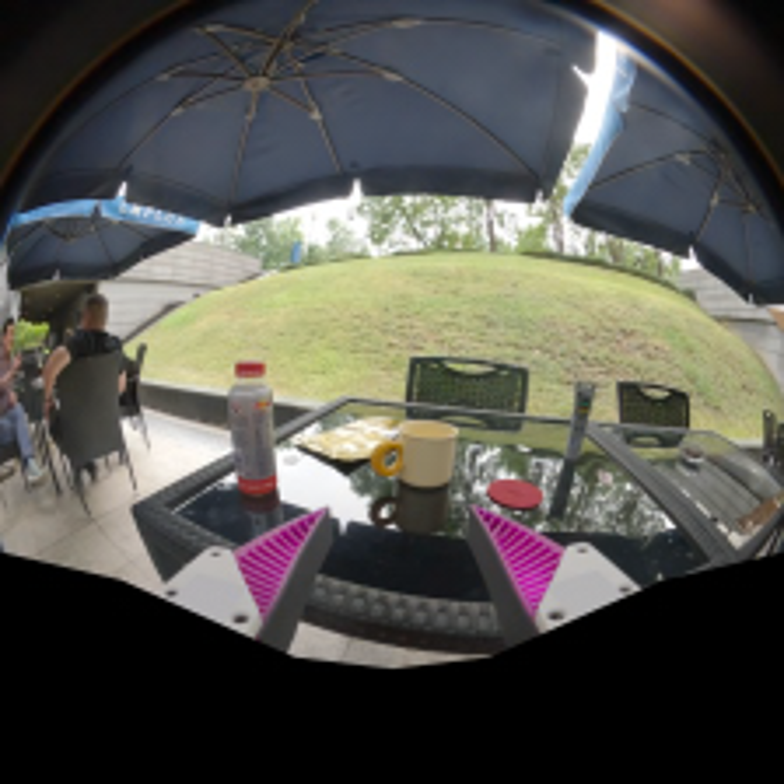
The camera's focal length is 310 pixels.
Which side of the bottle at column 250, row 421 would you tap to send it toward the middle of the picture, right or left? left
From the camera's spot, on which side of the bottle at column 250, row 421 should I tell someone to look for the cup at column 421, row 449, left or right? right
